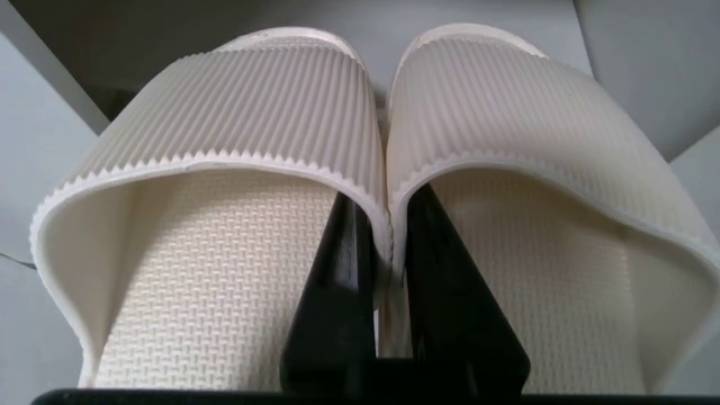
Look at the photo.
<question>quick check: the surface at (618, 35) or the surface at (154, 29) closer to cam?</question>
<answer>That's the surface at (618, 35).</answer>
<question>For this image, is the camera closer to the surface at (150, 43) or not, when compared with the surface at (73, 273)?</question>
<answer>no</answer>
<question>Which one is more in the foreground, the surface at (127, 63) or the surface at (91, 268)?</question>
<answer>The surface at (91, 268) is nearer the lens.</answer>
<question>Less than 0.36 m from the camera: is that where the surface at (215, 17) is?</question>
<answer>yes</answer>
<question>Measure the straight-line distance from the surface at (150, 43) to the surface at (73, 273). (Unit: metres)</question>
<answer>Roughly 0.208 m in a straight line.</answer>
